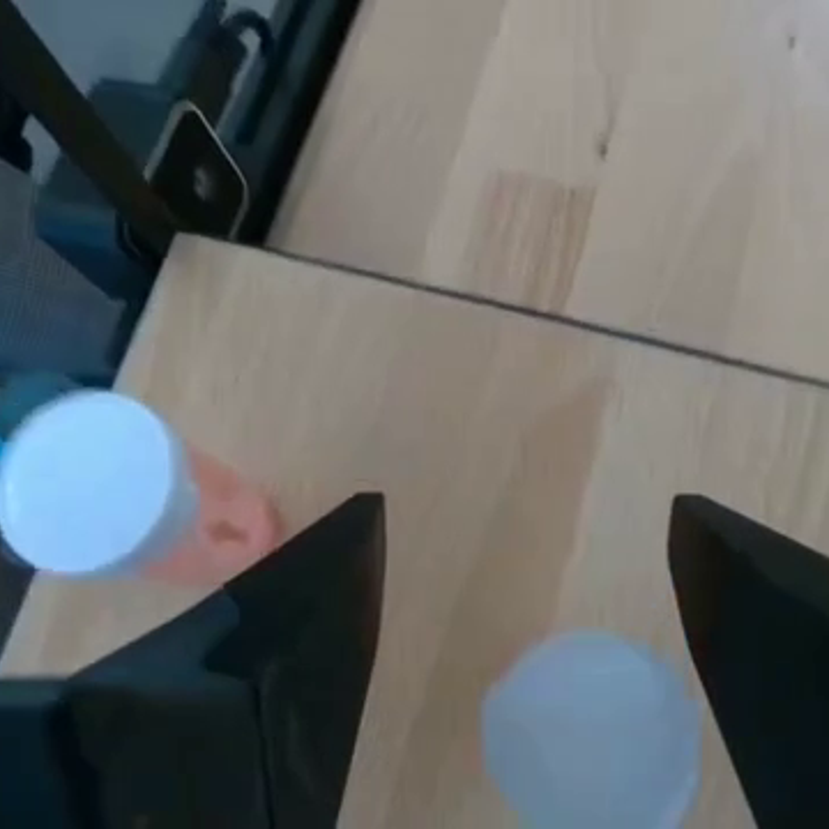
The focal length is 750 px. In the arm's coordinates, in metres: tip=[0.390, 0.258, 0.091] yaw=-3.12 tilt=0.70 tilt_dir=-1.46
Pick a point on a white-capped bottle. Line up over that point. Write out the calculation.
White-capped bottle: pixel (590, 719)
Going straight down, the gripper lands at: (533, 584)
Error right in the image ≈ 0.006 m
Error up in the image ≈ -0.023 m
Image right, in the arm's axes = (cos(yaw), sin(yaw)) = (cos(-3.12), sin(-3.12)) = (-1.000, -0.022)
Image up, in the arm's axes = (-sin(yaw), cos(yaw)) = (0.022, -1.000)
Move = error right × image right + error up × image up = 0.006 × (-1.000, -0.022) + (-0.023) × (0.022, -1.000) = (-0.007, 0.023) m
New position = tip + move = (0.390, 0.258) + (-0.007, 0.023) = (0.383, 0.281) m
Length of the move = √((-0.007)² + 0.023²) = 0.024 m
Lined up already (within 0.02 m)? 0.024 ≥ 0.02, so no
